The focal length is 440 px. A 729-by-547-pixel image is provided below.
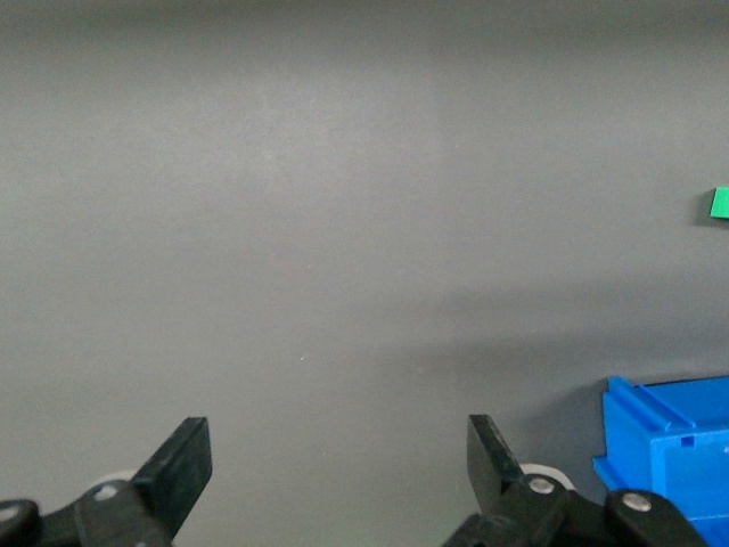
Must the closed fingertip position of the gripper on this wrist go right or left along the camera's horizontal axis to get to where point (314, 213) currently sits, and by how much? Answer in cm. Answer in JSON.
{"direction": "left", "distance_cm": 5.7}

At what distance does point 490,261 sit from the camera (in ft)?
1.849

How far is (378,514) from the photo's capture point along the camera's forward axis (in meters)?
0.633

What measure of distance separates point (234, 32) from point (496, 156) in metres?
0.352

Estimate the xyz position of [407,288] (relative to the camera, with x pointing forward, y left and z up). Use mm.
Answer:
(574, -51, -14)

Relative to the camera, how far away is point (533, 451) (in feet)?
1.987

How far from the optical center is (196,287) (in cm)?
58.7

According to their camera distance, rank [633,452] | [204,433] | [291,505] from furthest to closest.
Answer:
[291,505]
[633,452]
[204,433]

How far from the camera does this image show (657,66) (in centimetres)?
51.6

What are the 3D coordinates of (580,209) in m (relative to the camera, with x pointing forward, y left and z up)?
(0.548, -0.265, 0.086)

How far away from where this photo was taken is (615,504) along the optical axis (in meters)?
0.097

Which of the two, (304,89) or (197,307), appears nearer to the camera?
(304,89)

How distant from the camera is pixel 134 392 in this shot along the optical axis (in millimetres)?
617

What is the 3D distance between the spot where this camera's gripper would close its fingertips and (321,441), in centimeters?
48.6

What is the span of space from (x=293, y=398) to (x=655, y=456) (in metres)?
0.432

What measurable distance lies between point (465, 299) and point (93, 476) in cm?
59.6

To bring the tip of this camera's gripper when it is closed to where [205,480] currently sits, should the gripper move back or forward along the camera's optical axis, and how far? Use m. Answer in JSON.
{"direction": "back", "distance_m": 0.019}

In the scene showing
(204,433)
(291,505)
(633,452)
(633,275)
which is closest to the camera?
(204,433)

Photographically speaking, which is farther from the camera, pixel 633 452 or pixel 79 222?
pixel 79 222

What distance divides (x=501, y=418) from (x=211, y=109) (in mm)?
553

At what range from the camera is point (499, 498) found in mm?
111

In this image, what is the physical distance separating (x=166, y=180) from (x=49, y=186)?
15.8 cm

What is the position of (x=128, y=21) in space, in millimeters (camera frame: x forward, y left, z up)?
(532, 292, 313)

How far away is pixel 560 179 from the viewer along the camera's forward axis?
1.781 feet

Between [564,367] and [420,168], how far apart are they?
323 mm

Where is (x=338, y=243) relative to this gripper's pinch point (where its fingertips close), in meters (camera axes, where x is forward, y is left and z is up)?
(0.404, 0.027, 0.107)
